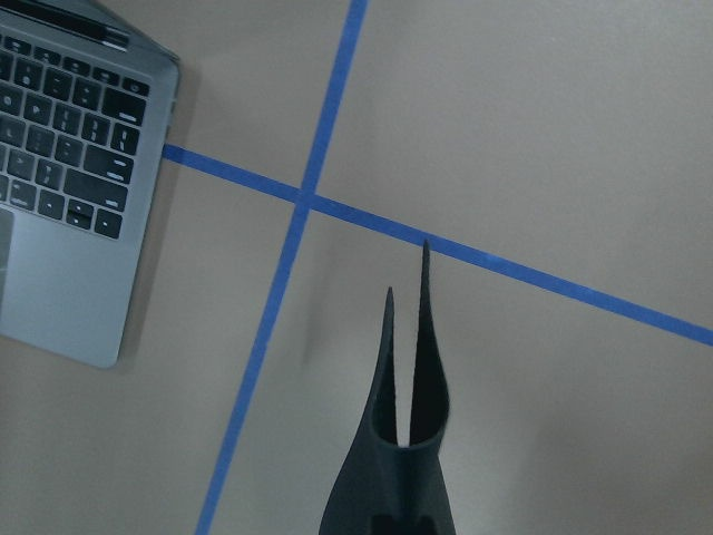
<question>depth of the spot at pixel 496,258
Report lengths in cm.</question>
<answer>~33 centimetres</answer>
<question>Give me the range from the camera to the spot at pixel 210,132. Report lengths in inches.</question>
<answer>~13 inches</answer>
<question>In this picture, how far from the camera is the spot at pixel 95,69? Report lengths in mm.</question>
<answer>~307 millimetres</answer>
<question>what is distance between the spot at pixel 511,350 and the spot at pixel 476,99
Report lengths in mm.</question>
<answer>~162 millimetres</answer>
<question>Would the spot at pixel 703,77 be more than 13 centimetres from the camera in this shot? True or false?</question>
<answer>True</answer>
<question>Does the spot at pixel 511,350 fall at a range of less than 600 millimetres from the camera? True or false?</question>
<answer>True</answer>
